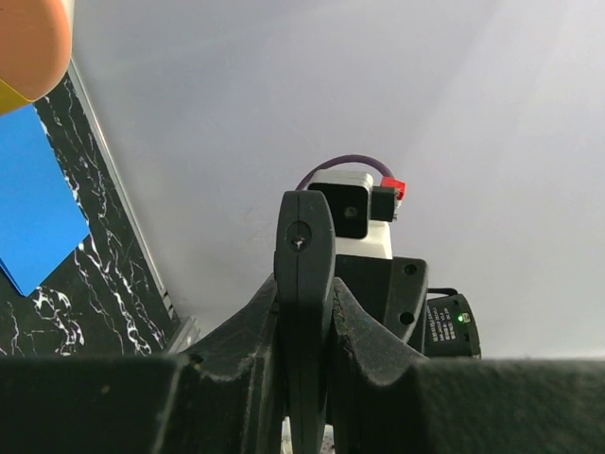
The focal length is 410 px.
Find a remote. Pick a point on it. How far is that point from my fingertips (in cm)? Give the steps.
Where the fingertips would meet: pixel (306, 279), depth ~ 14.9 cm
Remote: pixel (302, 285), depth ~ 9.4 cm
Forward = object depth - fingertip depth = 9.4 - 14.9 = -5.5 cm
Right of the fingertips ~ 0.0 cm
Down from the fingertips ~ -0.5 cm
Total distance = sqrt(forward**2 + right**2 + down**2) = sqrt((-5.5)**2 + 0.0**2 + (-0.5)**2) = 5.5 cm
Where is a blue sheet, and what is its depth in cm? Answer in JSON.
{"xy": [6, 199], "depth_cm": 45.8}
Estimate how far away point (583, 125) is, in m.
0.669
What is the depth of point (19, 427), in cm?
3.0
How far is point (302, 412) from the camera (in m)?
0.112
